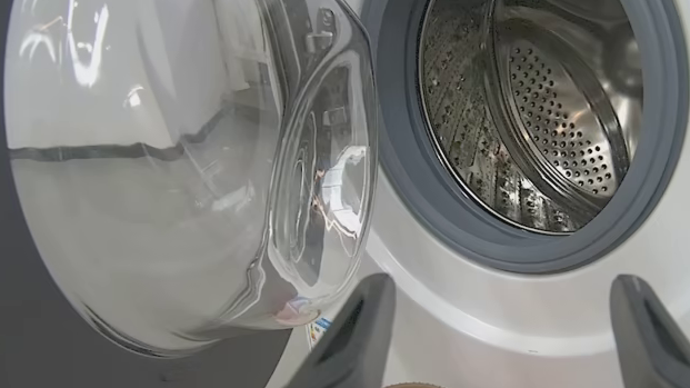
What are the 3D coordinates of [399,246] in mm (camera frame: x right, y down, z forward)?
(59, 58, 614)

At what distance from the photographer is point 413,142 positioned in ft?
1.95

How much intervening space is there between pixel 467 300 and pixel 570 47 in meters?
0.39

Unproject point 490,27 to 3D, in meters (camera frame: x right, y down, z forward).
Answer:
(0.202, -0.239, 0.757)

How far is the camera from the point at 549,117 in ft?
2.46

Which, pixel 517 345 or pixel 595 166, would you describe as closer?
pixel 517 345

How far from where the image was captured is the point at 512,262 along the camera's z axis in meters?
0.50

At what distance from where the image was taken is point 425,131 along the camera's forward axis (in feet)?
2.02

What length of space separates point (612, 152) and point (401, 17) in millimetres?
386

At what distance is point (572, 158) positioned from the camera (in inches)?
29.83

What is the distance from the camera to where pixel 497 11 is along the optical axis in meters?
0.74

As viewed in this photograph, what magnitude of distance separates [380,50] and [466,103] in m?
0.24

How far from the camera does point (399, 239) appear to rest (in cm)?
61.1

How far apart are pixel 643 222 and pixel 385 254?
0.30 metres

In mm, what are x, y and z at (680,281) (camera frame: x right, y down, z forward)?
(255, 69, 376)

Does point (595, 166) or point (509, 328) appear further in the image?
point (595, 166)

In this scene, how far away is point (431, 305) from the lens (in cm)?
58.7

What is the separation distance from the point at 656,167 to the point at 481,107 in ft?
1.40

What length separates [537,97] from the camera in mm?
754

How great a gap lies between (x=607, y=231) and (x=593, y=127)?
361 millimetres
